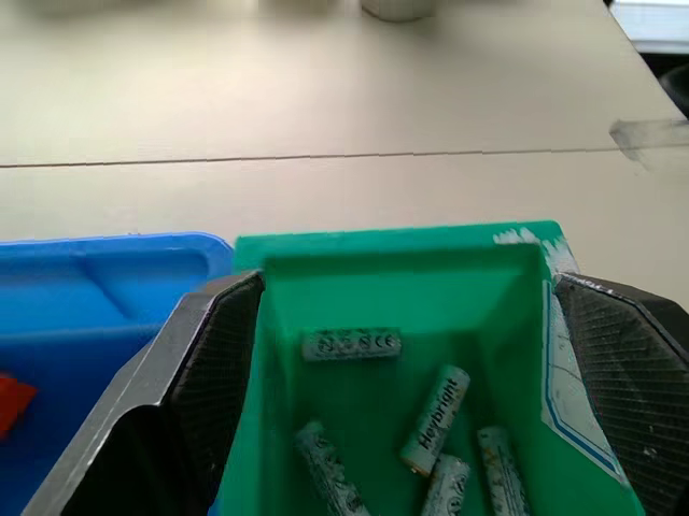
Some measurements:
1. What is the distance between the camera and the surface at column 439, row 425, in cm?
I'd say 18.1 cm.
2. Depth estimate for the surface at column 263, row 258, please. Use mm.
Roughly 147 mm from the viewpoint.
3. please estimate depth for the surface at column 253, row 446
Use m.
Maybe 0.129 m.
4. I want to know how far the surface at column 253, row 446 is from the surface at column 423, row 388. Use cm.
Roughly 9.9 cm.
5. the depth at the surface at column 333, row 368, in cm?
Close to 20.6 cm.
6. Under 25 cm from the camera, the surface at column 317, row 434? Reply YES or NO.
YES
